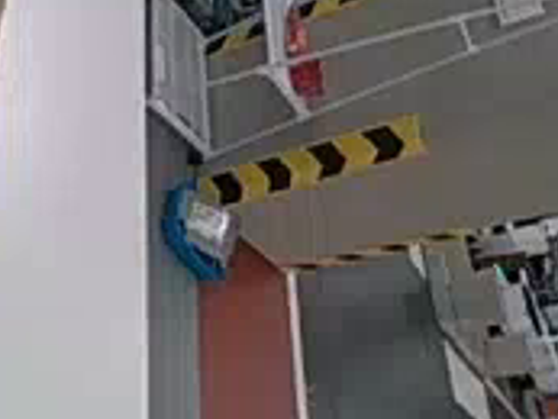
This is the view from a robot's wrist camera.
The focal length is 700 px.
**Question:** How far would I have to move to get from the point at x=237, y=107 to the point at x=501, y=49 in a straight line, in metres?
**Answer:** approx. 0.88 m

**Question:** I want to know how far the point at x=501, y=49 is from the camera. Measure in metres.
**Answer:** approx. 2.25 m

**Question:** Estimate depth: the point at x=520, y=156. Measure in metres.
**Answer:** approx. 2.42 m

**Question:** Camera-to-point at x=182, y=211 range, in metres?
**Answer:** approx. 2.26 m

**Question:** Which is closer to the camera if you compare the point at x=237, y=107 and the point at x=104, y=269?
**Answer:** the point at x=104, y=269

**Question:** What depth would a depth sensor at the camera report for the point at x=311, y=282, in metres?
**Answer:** approx. 3.65 m

